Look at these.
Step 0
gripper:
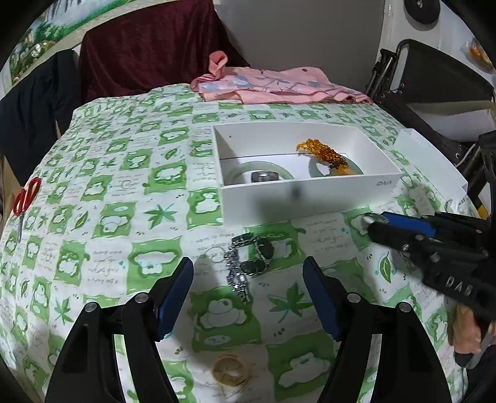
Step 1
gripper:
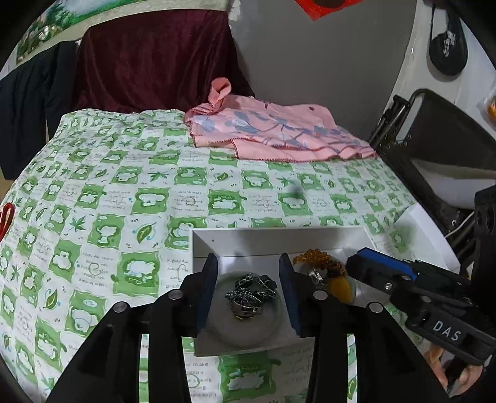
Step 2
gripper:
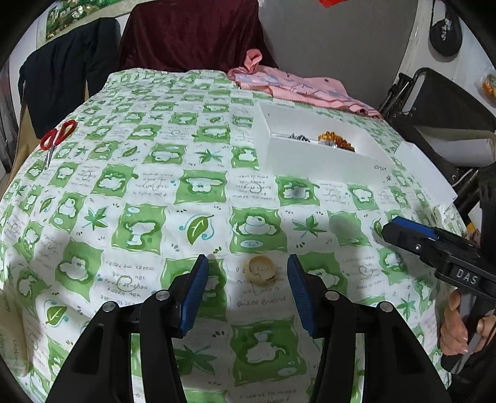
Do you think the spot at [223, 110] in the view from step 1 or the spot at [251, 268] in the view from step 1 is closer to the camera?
The spot at [251, 268] in the view from step 1
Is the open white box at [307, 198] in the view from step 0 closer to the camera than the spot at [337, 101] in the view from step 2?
Yep
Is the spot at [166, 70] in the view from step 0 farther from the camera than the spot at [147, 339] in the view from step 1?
Yep
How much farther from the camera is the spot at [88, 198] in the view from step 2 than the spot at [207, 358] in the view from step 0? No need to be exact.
5 cm
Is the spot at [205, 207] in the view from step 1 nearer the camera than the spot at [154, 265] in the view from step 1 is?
Nope
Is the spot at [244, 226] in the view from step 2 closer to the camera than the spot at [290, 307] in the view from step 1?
Nope
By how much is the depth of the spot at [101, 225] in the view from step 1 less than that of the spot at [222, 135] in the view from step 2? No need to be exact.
6 cm
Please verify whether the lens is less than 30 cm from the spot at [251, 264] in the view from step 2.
Yep
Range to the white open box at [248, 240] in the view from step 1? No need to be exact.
16 cm
